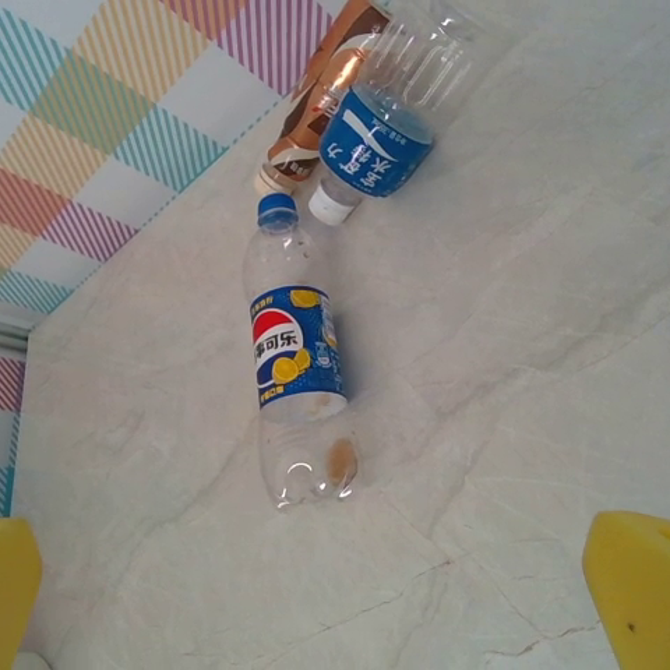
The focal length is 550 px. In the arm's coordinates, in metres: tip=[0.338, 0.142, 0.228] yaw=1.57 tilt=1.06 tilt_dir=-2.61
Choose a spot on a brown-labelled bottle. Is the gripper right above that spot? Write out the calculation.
Brown-labelled bottle: pixel (321, 91)
Spot straight below the gripper: (641, 553)
Gap right in the image ≈ -0.122 m
Gap up in the image ≈ 0.312 m
Image right, in the arm's axes = (cos(yaw), sin(yaw)) = (cos(1.57), sin(1.57)) = (0.001, 1.000)
Image up, in the arm's axes = (-sin(yaw), cos(yaw)) = (-1.000, 0.001)
Move = gap right · image right + gap up · image up = -0.122 · (0.001, 1.000) + 0.312 · (-1.000, 0.001) = (-0.312, -0.122) m
Target = tip + move = (0.338, 0.142) + (-0.312, -0.122) = (0.026, 0.020) m
Length of the move = √((-0.312)² + (-0.122)²) = 0.335 m
Lined up (within 0.02 m)? 0.335 ≥ 0.02, so no
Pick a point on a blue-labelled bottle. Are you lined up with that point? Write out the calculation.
Blue-labelled bottle: pixel (377, 141)
Spot straight below the gripper: (641, 553)
Gap right in the image ≈ -0.083 m
Gap up in the image ≈ 0.245 m
Image right, in the arm's axes = (cos(yaw), sin(yaw)) = (cos(1.57), sin(1.57)) = (0.001, 1.000)
Image up, in the arm's axes = (-sin(yaw), cos(yaw)) = (-1.000, 0.001)
Move = gap right · image right + gap up · image up = -0.083 · (0.001, 1.000) + 0.245 · (-1.000, 0.001) = (-0.245, -0.083) m
Target = tip + move = (0.338, 0.142) + (-0.245, -0.083) = (0.093, 0.059) m
Length of the move = √((-0.245)² + (-0.083)²) = 0.259 m
Lined up (within 0.02 m)? 0.259 ≥ 0.02, so no
